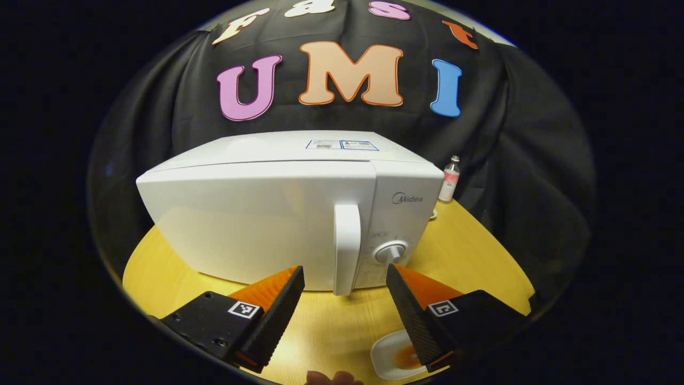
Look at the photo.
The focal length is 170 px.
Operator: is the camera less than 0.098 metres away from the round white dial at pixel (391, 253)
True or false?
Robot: false
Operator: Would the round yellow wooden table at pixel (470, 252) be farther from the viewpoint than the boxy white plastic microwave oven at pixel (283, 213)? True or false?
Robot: true
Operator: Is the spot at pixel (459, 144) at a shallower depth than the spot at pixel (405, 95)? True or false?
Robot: false
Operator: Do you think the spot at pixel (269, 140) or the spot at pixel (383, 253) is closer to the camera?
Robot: the spot at pixel (383, 253)
